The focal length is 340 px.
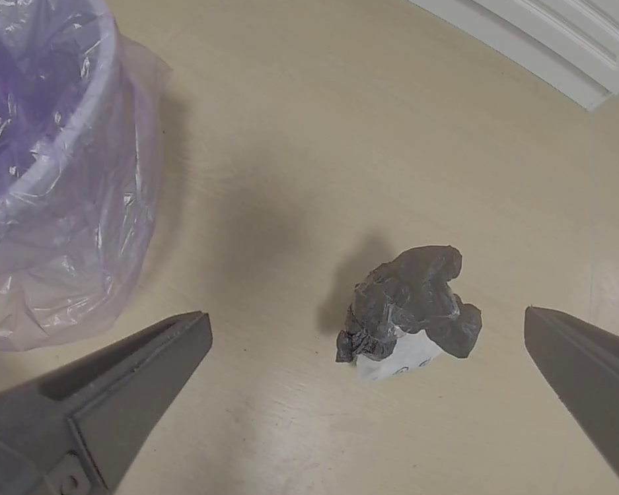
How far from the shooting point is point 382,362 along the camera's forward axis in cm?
34.5

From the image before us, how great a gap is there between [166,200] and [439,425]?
16.61 inches

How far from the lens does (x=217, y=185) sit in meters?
0.424

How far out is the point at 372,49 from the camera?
52.2cm

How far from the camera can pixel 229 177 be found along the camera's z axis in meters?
0.429

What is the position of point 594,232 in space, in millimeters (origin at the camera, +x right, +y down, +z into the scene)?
(509, 5, 501)

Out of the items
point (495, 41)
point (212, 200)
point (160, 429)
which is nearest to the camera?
point (160, 429)

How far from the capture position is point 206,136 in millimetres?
436

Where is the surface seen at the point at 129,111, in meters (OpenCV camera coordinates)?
(-0.120, -0.081, 0.201)

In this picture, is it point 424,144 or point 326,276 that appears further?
point 424,144

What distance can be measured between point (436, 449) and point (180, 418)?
0.944 feet

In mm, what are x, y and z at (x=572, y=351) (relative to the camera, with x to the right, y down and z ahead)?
(62, 30, 71)

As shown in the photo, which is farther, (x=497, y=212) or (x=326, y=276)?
(x=497, y=212)

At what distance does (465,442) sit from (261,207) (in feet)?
1.265

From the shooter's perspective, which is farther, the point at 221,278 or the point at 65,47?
the point at 221,278

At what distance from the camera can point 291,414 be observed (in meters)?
0.377

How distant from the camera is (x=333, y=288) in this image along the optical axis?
416 millimetres

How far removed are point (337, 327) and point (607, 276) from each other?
0.487m

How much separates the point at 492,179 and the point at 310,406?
416 mm

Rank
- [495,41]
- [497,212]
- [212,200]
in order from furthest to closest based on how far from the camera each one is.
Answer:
[495,41] > [497,212] > [212,200]

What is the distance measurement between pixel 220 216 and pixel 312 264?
4.82 inches

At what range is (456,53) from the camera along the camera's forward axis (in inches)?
21.91

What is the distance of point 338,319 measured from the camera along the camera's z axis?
16.09 inches
